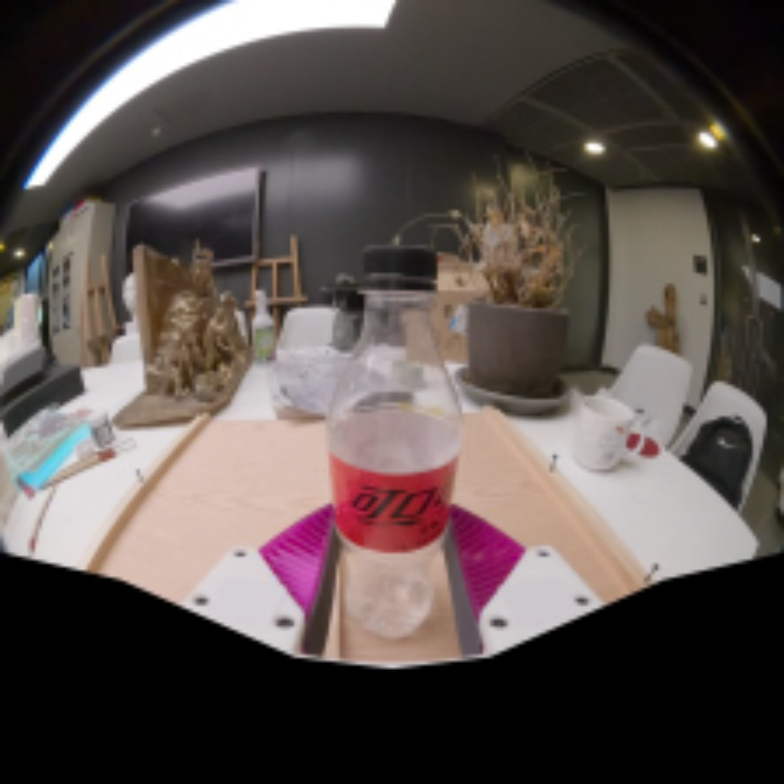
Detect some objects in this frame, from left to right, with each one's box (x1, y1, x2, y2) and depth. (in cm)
wooden board: [94, 410, 644, 662]; 35.1 cm
bronze figure sculpture: [116, 242, 252, 427]; 56.0 cm
black television screen: [126, 168, 259, 270]; 190.2 cm
wooden easel: [245, 234, 308, 336]; 229.2 cm
white chair: [276, 308, 336, 350]; 182.6 cm
cardboard box: [430, 256, 486, 364]; 84.8 cm
grey plant saucer: [455, 368, 570, 416]; 52.5 cm
grey plant pot: [469, 301, 570, 399]; 53.0 cm
white mug: [574, 396, 644, 472]; 33.5 cm

